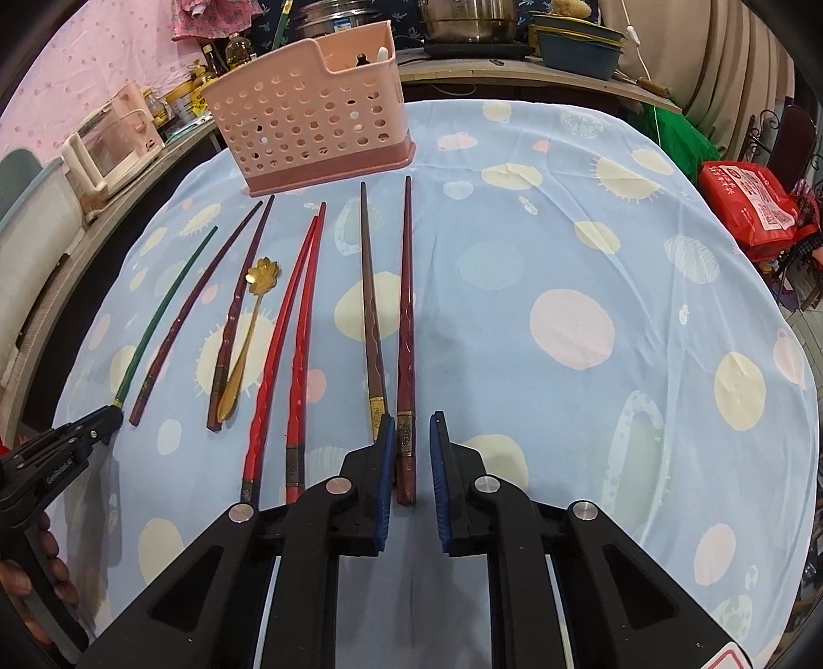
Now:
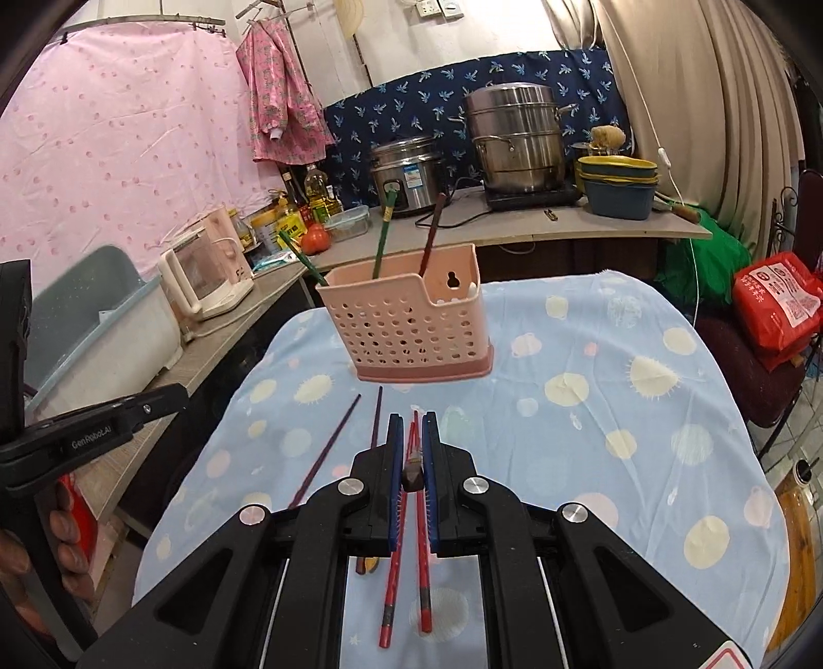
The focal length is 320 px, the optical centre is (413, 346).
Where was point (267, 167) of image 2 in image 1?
[187, 44]
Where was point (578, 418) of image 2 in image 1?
[531, 202]
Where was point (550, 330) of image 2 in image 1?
[488, 130]
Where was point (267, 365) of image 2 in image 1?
[161, 215]
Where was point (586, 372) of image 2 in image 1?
[536, 164]
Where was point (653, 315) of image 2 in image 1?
[618, 133]
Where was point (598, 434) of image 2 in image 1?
[563, 221]
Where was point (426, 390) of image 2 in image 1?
[325, 188]
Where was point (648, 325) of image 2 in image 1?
[612, 140]
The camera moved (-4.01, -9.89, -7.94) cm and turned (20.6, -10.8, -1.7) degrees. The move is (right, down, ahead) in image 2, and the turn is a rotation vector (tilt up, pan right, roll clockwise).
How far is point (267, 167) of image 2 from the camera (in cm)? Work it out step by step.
In image 1: (187, 44)
Lens distortion: too large to triangulate
Estimated depth ~ 106.7 cm
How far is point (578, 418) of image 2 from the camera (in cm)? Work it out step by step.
In image 1: (531, 202)
Lens distortion: too large to triangulate
Estimated depth ~ 28.8 cm
